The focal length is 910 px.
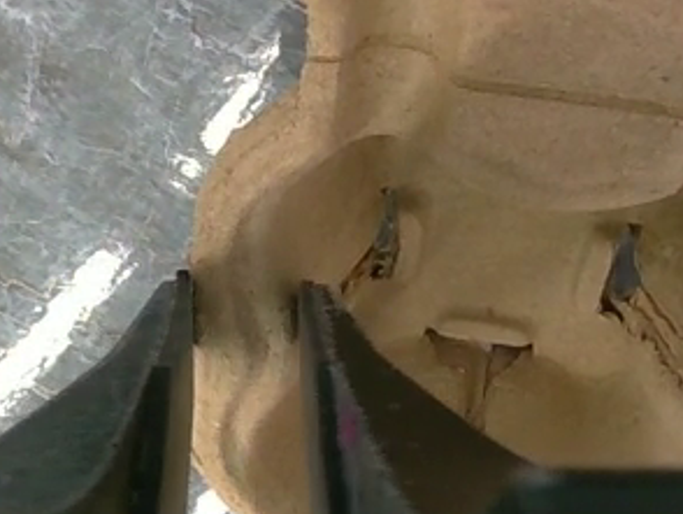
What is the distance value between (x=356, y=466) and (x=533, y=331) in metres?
0.097

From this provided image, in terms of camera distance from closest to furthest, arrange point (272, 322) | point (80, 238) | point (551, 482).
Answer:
1. point (551, 482)
2. point (272, 322)
3. point (80, 238)

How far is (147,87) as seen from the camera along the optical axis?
183 mm

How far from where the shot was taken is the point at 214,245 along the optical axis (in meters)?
0.135

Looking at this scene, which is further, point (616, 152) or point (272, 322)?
point (272, 322)

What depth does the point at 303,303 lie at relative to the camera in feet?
0.463

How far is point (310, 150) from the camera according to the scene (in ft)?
0.409

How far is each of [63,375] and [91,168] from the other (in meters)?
0.066

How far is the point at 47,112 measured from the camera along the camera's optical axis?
19.0 cm

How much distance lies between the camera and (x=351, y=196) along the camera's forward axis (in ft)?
0.489

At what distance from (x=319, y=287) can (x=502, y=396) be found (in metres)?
0.056

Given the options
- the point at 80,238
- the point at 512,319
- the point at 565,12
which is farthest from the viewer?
the point at 80,238

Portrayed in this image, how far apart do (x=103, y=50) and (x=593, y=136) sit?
10.5 cm

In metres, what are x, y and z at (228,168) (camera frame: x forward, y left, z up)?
(0.131, 0.017, 0.013)

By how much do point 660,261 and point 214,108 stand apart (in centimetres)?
8.9

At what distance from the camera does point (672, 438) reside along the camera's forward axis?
15.4cm

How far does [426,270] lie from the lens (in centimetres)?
16.9

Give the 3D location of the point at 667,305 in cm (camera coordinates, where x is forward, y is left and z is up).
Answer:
(15.6, -5.4, -0.8)

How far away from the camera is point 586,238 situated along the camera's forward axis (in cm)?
16.4

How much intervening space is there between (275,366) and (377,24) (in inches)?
2.38

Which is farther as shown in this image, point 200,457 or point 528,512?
point 200,457

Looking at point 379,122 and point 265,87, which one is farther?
point 265,87

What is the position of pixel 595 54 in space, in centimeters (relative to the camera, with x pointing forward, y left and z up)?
(11.2, -3.1, 2.5)
